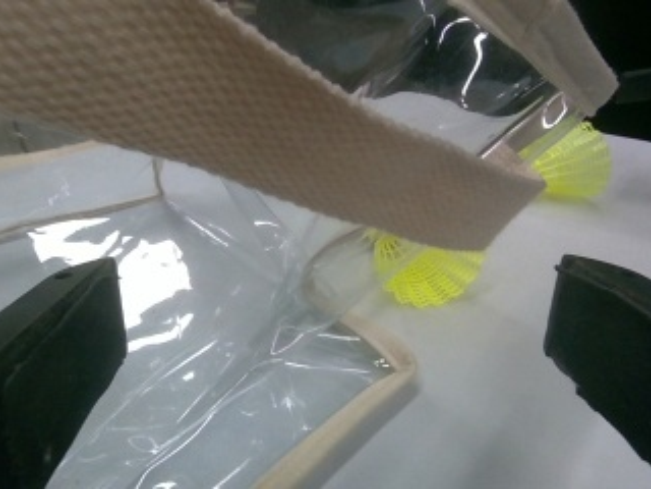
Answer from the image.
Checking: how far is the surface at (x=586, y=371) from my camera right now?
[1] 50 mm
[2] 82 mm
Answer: 2
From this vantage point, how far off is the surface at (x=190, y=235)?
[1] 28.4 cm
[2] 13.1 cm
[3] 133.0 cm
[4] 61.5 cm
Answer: 1
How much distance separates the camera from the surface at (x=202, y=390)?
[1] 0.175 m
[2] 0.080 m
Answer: 1
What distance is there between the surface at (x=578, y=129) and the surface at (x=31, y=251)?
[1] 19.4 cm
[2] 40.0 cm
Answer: 2
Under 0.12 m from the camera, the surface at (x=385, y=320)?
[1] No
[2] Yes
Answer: 1
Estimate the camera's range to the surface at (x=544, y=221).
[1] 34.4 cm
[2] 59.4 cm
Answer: 1
